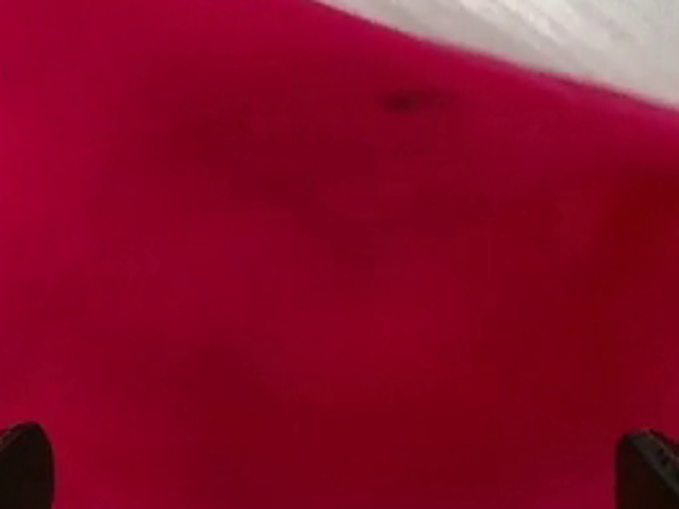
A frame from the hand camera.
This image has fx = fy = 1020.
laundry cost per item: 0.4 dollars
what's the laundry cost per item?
0.4 dollars
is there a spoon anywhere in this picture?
no, there's no spoon
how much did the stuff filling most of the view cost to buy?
can't tell that from a photo
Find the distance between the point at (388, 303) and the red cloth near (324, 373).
1.9 centimetres.
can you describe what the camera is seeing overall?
a blurry, deep red surface that looks like fabric fills nearly the whole view. there's a pale whitish strip in the top right corner, and dark gripper tips poke in at the bottom left and bottom right.
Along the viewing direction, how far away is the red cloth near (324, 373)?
19.9 centimetres.
